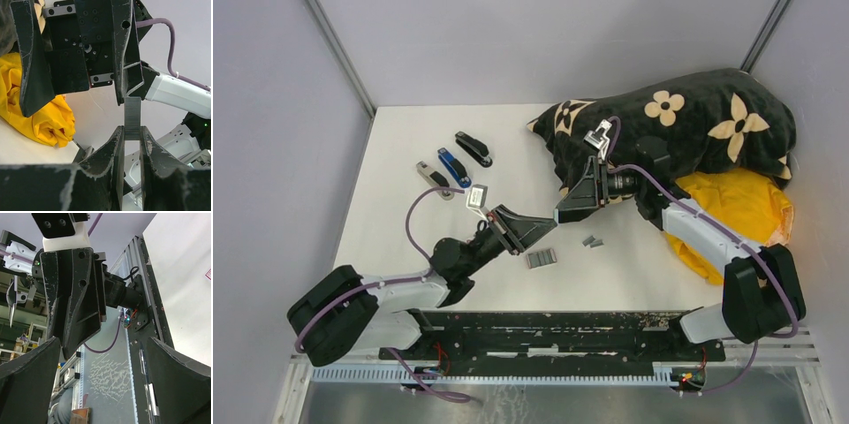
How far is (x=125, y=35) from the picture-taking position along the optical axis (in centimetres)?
17.4

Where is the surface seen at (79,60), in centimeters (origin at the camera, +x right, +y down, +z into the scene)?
(-2.8, -4.9, 21.7)

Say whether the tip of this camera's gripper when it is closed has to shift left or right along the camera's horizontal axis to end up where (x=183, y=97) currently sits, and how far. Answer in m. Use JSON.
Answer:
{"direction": "right", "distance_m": 0.133}

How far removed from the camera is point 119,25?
17.8 centimetres

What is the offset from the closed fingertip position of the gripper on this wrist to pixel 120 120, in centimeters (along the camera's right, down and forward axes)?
(4.0, 4.3, 62.6)

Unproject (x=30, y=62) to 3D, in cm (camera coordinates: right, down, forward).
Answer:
(-6.3, -3.7, 17.3)

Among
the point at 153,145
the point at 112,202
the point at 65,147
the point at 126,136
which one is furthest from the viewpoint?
the point at 65,147

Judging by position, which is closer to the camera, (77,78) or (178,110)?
(77,78)

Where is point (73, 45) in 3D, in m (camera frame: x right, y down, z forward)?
(-0.036, -0.069, 0.228)

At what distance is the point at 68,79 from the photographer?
224 mm

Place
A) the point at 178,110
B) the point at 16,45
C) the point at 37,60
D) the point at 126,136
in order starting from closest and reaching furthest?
the point at 126,136 → the point at 37,60 → the point at 16,45 → the point at 178,110

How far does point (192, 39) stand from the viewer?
650 millimetres

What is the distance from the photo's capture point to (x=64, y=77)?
22.3 centimetres

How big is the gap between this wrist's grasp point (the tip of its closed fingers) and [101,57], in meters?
0.110

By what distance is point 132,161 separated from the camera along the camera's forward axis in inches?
18.07

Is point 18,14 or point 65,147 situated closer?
point 18,14

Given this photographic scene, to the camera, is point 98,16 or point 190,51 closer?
point 98,16

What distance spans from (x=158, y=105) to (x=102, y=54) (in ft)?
1.826

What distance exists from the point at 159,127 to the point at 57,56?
62.4 cm

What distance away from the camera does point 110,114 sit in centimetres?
77.0

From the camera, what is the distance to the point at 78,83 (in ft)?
0.736

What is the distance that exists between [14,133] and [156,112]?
49.0 centimetres

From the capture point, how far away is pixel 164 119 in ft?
2.453

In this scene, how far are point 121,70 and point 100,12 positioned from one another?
3.46 inches

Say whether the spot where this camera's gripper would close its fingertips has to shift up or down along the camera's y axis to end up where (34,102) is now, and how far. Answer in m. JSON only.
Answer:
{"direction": "up", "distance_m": 0.022}

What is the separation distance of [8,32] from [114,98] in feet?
1.361

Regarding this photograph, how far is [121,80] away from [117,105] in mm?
608
